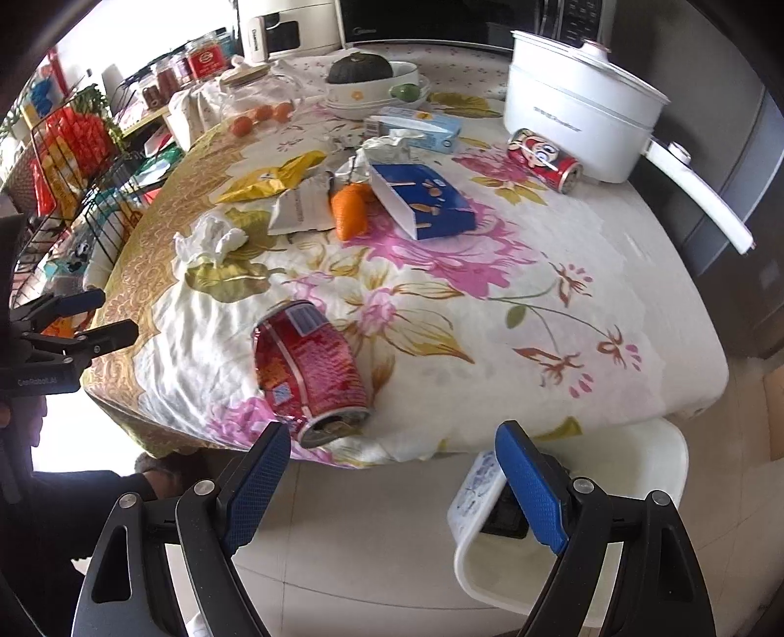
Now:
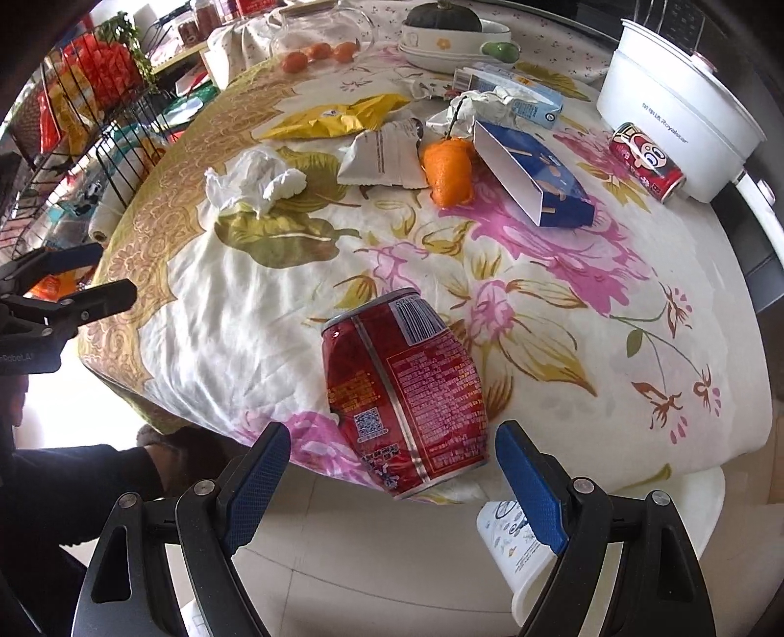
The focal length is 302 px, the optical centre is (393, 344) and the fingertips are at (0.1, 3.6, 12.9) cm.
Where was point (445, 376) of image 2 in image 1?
[329, 355]
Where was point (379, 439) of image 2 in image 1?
[287, 401]
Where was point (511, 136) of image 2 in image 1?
[399, 171]
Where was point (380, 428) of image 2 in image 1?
[288, 395]
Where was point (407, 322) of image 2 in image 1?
[298, 320]
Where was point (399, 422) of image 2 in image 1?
[299, 388]
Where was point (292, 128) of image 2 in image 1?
[236, 193]
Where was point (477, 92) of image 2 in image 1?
[374, 139]
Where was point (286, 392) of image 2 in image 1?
[236, 386]
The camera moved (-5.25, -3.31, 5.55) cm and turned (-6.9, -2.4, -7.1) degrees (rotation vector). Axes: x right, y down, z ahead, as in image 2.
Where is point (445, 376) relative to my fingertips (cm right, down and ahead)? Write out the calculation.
In image 1: (329, 355)
Lens distortion: small
Corrected for the turn = (329, 355) rotated by (6.9, 2.4, 7.1) degrees = (343, 312)
Parallax in x = 343 - 445 = -102 px
Pixels from centre = 343 - 393 = -50 px
Depth = (focal length * move right - pixels from centre * move ahead) / parallax = (302 * (-5.25) - (-50) * 5.55) / (-102) = (-1585.5 - (-277.5)) / (-102) = -1308 / (-102) = 12.8 cm
Right of the camera = (x - centre x) * depth / focal length = (445 - 393) * 12.8 / 302 = 2.2 cm
Down from the camera = (y - centre y) * depth / focal length = (376 - 344) * 12.8 / 302 = 1.4 cm
From the fingertips = (right, down, depth) - fingertips = (2.2, 1.4, 12.8) - (0.1, 3.6, 12.9) = (2.1, -2.2, -0.1) cm
If I closed now, would that point be between the fingertips? no
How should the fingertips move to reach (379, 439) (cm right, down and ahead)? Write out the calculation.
In image 1: (287, 401)
Lens distortion: small
Corrected for the turn = (287, 401) rotated by (6.9, 2.4, 7.1) degrees = (298, 351)
Parallax in y = 351 - 439 = -88 px
Pixels from centre = 351 - 344 = 7 px
Depth = (focal length * move down - pixels from centre * move ahead) / parallax = (302 * (-3.31) - 7 * 5.55) / (-88) = (-999.62 - 38.85) / (-88) = -1038.47 / (-88) = 11.8 cm
Right of the camera = (x - centre x) * depth / focal length = (379 - 393) * 11.8 / 302 = -0.5 cm
Down from the camera = (y - centre y) * depth / focal length = (439 - 344) * 11.8 / 302 = 3.7 cm
From the fingertips = (right, down, depth) - fingertips = (-0.5, 3.7, 11.8) - (0.1, 3.6, 12.9) = (-0.6, 0.1, -1.1) cm
If I closed now, would that point be between the fingertips? yes
